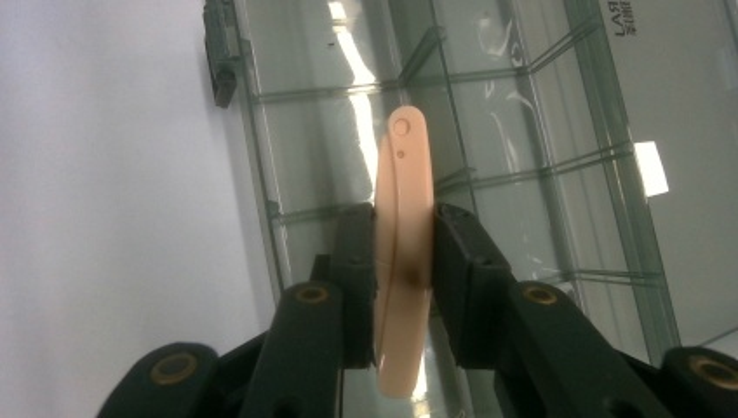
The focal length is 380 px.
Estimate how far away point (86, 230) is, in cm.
13.3
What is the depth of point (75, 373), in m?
0.128
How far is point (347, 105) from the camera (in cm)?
15.6
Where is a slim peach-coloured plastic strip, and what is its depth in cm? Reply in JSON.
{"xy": [402, 199], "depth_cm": 8.3}
